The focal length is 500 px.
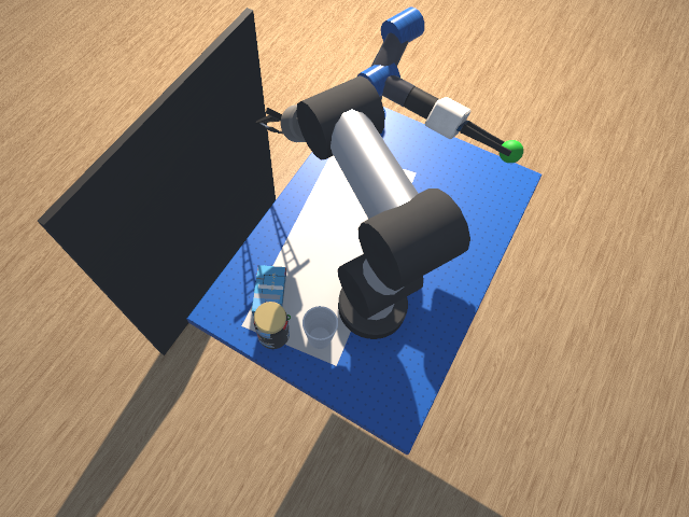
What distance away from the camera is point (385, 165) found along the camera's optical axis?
75.7cm

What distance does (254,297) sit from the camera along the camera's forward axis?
3.342 feet

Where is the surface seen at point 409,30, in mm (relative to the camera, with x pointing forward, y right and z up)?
(975, 124, 436)

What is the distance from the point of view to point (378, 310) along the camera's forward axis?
0.89 meters

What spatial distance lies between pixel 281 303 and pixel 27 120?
1954mm

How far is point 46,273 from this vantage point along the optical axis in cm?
189.2

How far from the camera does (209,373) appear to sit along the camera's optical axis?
175.4cm

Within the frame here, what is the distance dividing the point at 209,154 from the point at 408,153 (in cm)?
56.9

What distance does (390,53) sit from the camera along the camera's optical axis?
3.203ft

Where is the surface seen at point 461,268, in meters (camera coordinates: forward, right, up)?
(1.109, 0.251, -0.022)

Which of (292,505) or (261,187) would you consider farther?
(261,187)

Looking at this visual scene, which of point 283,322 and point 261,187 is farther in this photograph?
point 261,187

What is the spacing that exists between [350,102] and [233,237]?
43.50 inches

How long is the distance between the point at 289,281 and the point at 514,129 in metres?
1.68

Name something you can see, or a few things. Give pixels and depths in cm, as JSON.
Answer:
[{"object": "jar", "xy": [271, 325], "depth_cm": 91.3}, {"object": "cup", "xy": [320, 326], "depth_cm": 102.2}, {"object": "ball", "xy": [515, 152], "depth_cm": 94.2}, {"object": "box", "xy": [269, 285], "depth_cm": 103.3}]

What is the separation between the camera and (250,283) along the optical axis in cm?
106.4

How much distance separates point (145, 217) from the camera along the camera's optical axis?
1270 millimetres

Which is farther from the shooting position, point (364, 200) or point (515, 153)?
point (515, 153)
